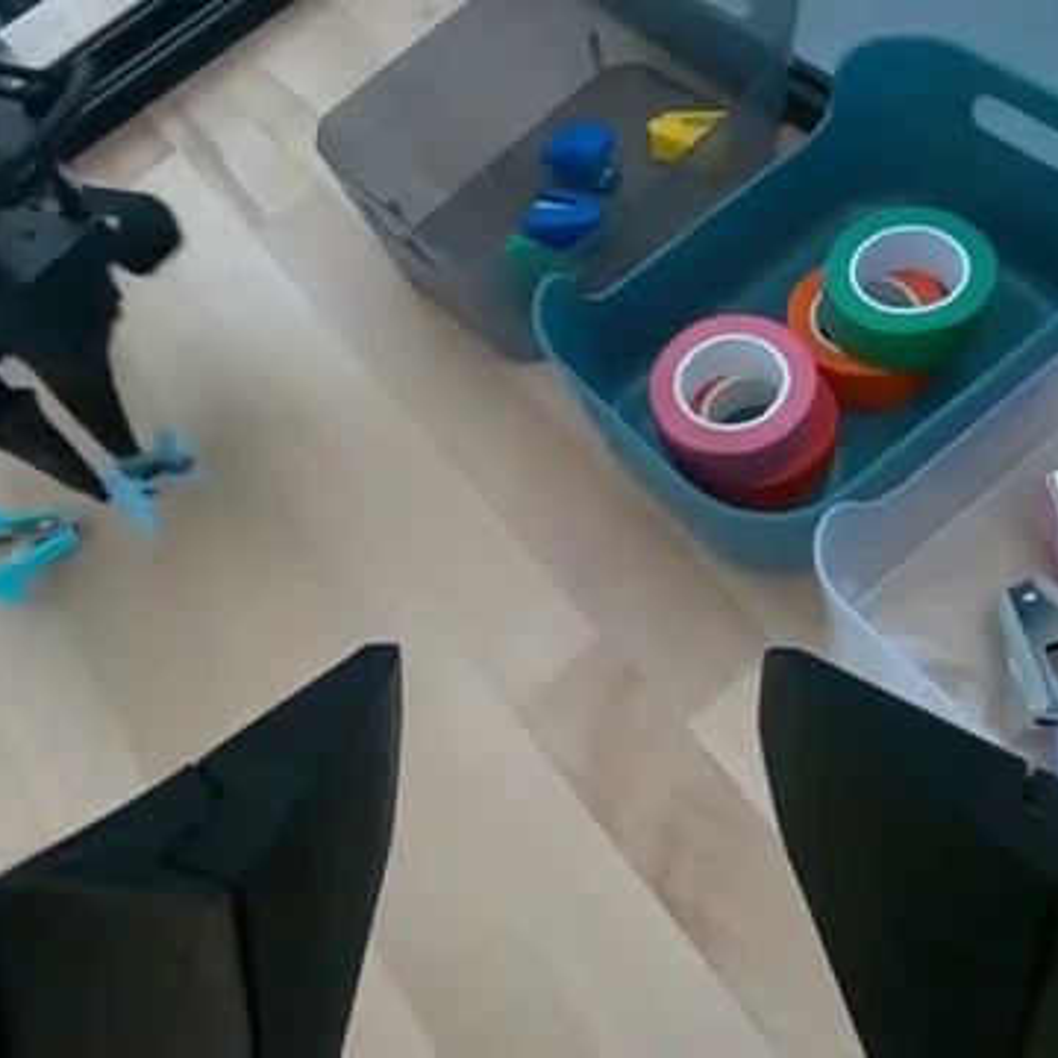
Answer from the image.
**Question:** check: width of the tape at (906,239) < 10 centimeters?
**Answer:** Yes.

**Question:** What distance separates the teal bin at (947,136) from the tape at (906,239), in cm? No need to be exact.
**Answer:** approx 6 centimeters

